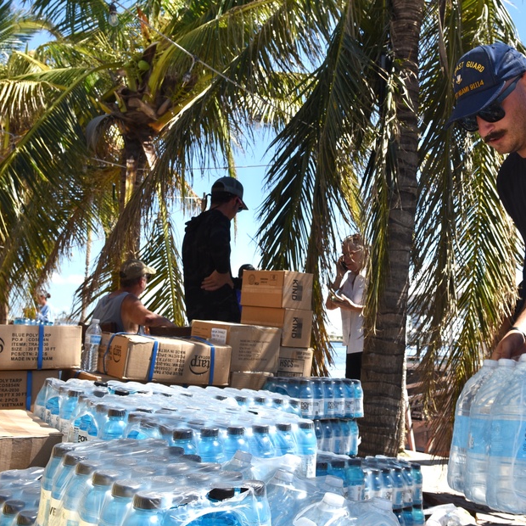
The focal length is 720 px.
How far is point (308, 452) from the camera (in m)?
3.188
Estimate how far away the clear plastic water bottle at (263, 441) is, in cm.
298.8
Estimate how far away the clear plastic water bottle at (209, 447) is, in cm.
289.8
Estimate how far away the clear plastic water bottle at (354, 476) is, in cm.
367.2
